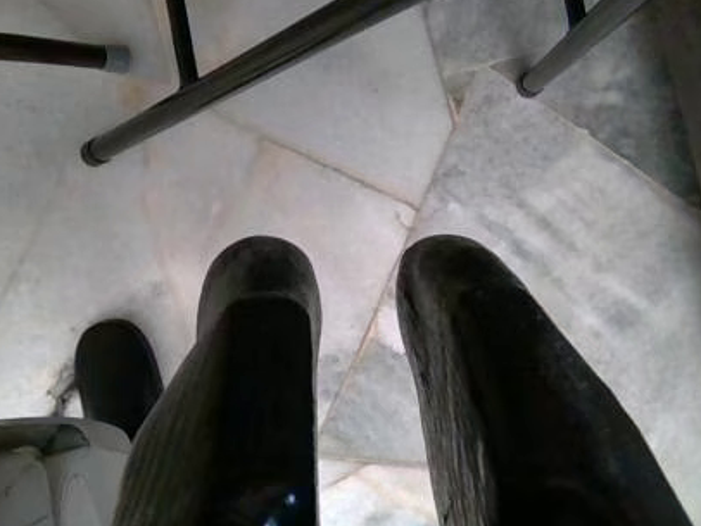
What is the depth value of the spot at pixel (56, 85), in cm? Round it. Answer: Looks like 60 cm.
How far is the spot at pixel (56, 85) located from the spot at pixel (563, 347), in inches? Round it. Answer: Looks like 25 in.
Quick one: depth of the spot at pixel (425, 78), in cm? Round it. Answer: Its depth is about 66 cm.
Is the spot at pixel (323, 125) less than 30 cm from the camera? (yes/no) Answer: no
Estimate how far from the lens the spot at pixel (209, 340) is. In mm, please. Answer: 76 mm, roughly.
